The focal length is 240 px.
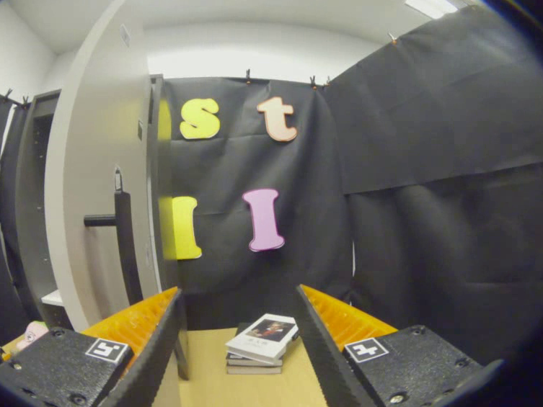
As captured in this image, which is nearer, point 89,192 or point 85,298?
point 85,298

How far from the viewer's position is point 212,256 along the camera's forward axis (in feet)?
2.915

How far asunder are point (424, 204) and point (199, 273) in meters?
0.893

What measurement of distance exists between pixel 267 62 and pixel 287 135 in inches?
21.65

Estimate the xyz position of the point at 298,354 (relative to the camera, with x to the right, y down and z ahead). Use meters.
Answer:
(0.112, 0.555, 0.592)

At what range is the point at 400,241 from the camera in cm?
73.9

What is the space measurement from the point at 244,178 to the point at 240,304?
2.036 feet

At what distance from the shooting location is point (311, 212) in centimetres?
97.5

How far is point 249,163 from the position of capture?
3.183 ft

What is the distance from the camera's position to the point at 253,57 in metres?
1.043

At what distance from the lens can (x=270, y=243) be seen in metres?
0.924

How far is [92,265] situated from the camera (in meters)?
0.120

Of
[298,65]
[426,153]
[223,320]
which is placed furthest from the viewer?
[298,65]

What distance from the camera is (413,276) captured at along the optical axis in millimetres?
668

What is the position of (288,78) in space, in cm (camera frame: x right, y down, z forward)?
(11.9, -75.7, 106.8)

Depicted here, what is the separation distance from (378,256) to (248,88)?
1.070m

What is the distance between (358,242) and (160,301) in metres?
0.925

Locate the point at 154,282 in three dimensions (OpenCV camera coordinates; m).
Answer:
(-0.224, 0.181, 0.384)

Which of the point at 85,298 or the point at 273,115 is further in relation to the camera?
the point at 273,115

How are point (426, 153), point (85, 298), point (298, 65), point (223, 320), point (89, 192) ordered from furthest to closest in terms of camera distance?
point (298, 65), point (223, 320), point (426, 153), point (89, 192), point (85, 298)

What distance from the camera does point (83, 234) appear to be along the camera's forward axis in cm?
11.3

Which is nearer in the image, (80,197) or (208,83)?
(80,197)

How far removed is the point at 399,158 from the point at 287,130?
1.701 feet
